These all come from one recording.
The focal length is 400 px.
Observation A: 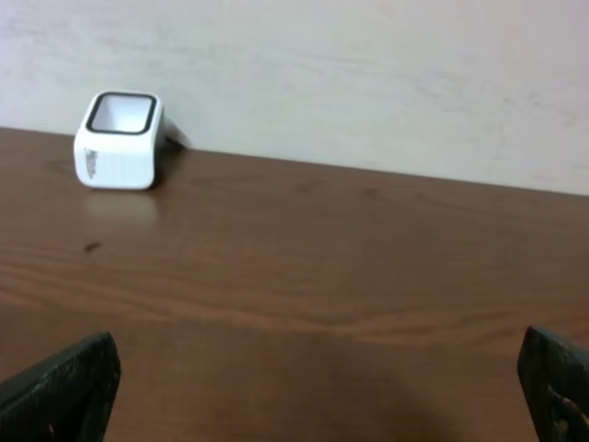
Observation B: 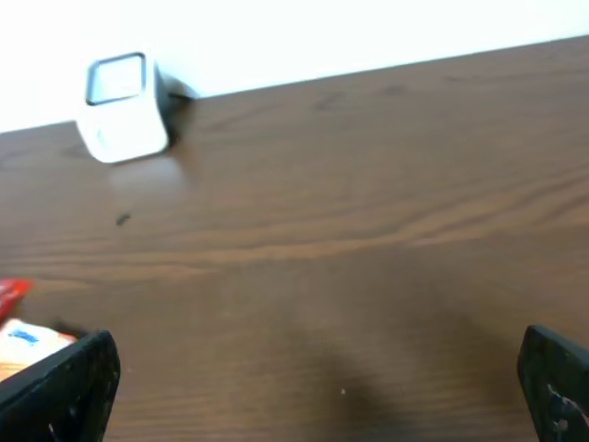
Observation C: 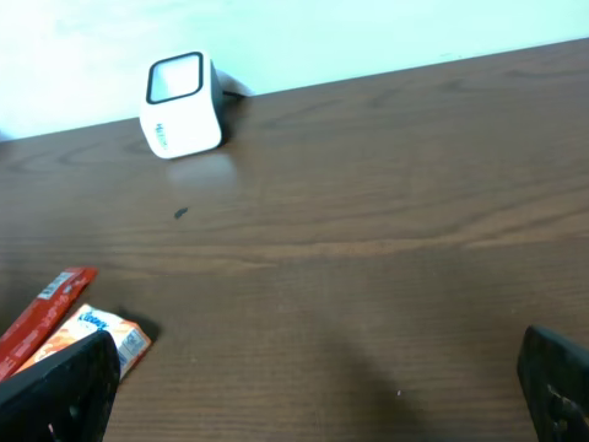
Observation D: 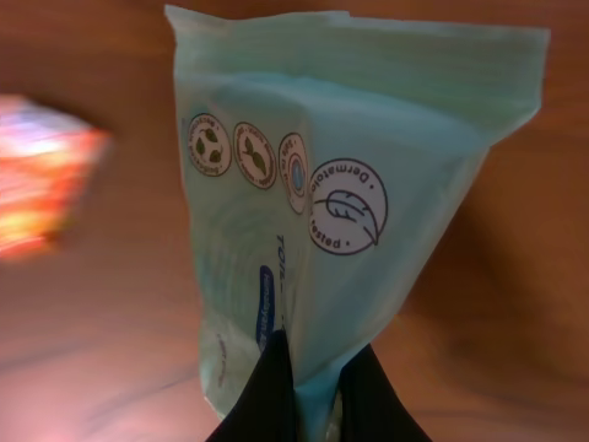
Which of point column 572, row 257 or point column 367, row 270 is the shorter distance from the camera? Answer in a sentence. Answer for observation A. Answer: Between point column 572, row 257 and point column 367, row 270, the one that comes first in depth is point column 367, row 270.
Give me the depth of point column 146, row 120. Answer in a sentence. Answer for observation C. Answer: From where the picture was taken, point column 146, row 120 is about 46.1 centimeters away.
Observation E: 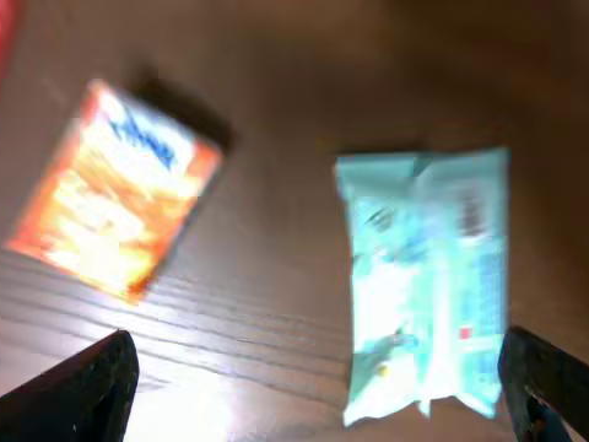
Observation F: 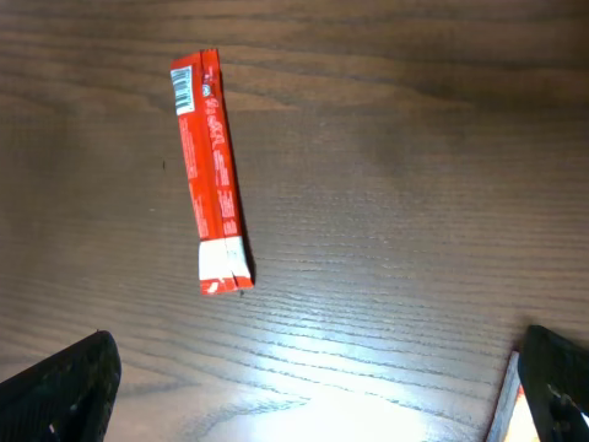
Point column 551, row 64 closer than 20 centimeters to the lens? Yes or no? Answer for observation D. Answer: no
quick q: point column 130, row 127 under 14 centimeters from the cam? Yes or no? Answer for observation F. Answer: no
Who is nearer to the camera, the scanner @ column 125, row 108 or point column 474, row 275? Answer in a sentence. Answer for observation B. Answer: Out of the scanner @ column 125, row 108 and point column 474, row 275, closest to the camera is point column 474, row 275.
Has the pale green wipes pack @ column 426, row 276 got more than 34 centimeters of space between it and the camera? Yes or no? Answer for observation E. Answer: no
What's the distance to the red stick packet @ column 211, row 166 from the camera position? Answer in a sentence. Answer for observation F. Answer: The camera is separated from the red stick packet @ column 211, row 166 by 25.6 centimeters.
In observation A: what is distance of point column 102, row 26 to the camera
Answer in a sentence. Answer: From where the picture was taken, point column 102, row 26 is about 53.7 centimeters away.
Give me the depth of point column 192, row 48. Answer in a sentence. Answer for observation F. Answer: The camera sees point column 192, row 48 at a depth of 26.6 centimeters.
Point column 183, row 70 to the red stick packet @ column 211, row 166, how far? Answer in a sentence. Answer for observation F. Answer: From point column 183, row 70 to the red stick packet @ column 211, row 166 it is 6.8 centimeters.
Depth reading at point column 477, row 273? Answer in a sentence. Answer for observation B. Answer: Relative to the camera, point column 477, row 273 sits at a depth of 26.0 centimeters.
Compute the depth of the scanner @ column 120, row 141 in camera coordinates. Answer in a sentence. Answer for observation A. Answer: Looking through the camera, the scanner @ column 120, row 141 is about 46.2 centimeters away.
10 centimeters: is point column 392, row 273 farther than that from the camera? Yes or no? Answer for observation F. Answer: yes
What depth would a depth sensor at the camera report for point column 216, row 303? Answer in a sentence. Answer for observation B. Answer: Along the camera's viewing axis, point column 216, row 303 is 28.2 centimeters out.
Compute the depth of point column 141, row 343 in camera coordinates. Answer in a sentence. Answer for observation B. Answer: In camera coordinates, point column 141, row 343 has a depth of 26.9 centimeters.
